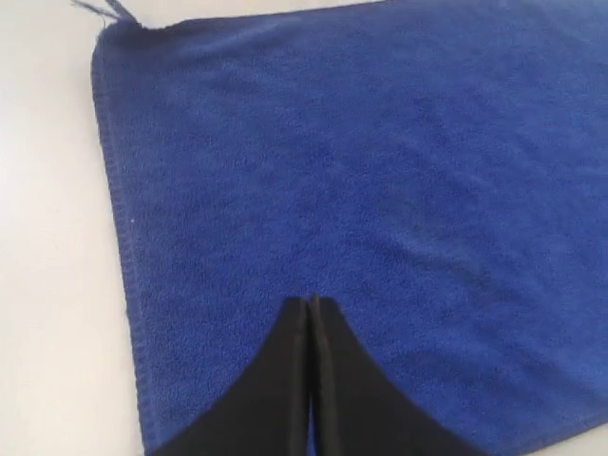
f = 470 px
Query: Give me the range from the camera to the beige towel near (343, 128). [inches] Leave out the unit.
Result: not in view
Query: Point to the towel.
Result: (380, 171)
